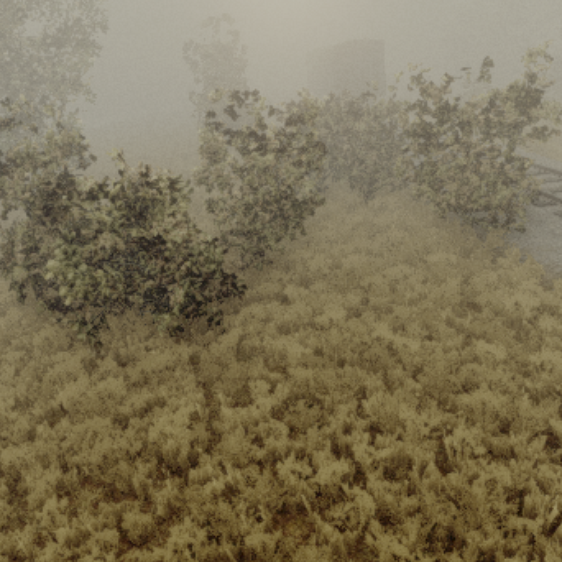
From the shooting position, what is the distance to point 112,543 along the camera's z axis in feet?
19.6

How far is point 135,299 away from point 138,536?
6346 mm

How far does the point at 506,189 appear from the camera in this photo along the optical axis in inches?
490

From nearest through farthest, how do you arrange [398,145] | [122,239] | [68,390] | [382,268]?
[68,390] → [122,239] → [382,268] → [398,145]

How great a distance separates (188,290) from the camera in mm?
9072

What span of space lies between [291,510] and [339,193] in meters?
12.8

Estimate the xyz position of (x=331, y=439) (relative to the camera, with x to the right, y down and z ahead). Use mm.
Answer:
(664, 2128, 7367)

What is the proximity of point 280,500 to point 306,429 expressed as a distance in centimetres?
139

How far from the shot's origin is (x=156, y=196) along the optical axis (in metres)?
9.71

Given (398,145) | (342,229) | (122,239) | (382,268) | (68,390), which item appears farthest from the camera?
(398,145)

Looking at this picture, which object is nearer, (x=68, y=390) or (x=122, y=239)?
(x=68, y=390)

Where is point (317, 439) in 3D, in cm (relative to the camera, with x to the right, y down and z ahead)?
(47, 208, 721)

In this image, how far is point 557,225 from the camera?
12.5 m

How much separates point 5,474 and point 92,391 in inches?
60.3

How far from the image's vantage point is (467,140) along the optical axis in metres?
12.0

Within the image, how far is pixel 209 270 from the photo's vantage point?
9673mm

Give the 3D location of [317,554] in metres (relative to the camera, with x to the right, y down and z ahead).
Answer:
(0.35, 2.72, 5.49)

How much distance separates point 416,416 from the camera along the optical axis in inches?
282

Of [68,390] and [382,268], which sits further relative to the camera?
[382,268]

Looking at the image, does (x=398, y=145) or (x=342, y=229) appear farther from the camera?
(x=398, y=145)

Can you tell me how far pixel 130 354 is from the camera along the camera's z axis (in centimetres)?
979
